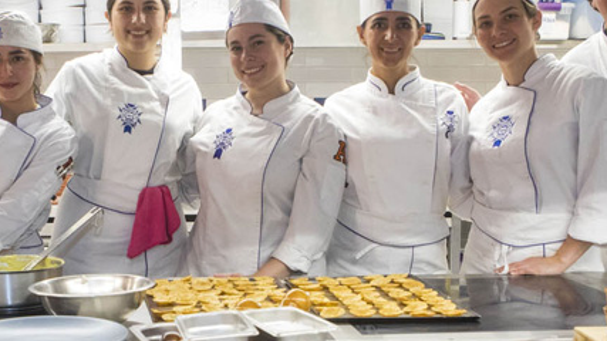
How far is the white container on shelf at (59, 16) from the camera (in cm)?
455.5
